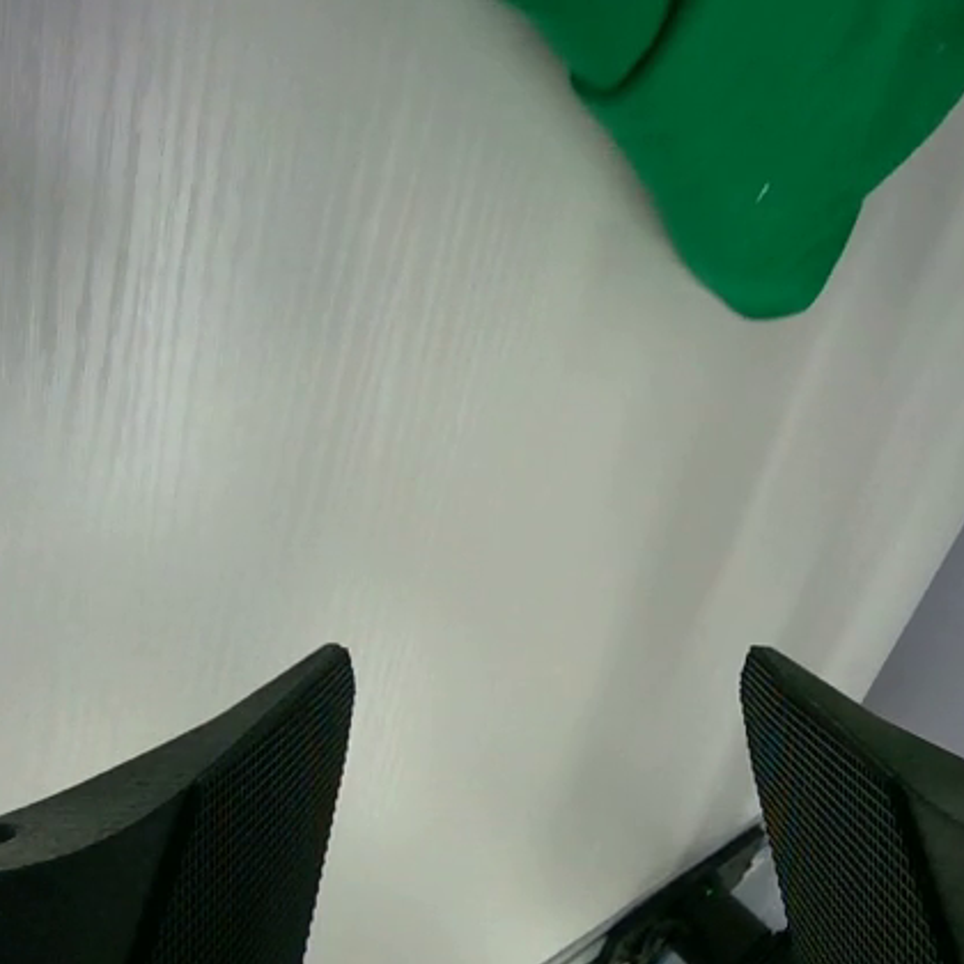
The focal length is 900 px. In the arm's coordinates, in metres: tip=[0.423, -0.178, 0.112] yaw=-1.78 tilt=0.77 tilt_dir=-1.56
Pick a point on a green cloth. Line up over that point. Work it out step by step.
Green cloth: pixel (758, 115)
Where the gripper would land: (252, 433)
Error right in the picture ≈ 0.119 m
Error up in the picture ≈ 0.052 m
Picture right, in the arm's axes = (cos(yaw), sin(yaw)) = (cos(-1.78), sin(-1.78)) = (-0.208, -0.978)
Picture up, in the arm's axes = (-sin(yaw), cos(yaw)) = (0.978, -0.208)
Move = error right × picture right + error up × picture up = 0.119 × (-0.208, -0.978) + 0.052 × (0.978, -0.208) = (0.026, -0.127) m
New position = tip + move = (0.423, -0.178) + (0.026, -0.127) = (0.449, -0.305) m
Distance to move = √(0.026² + (-0.127)²) = 0.130 m
Lined up to begin with (within 0.02 m)? 0.130 ≥ 0.02, so no
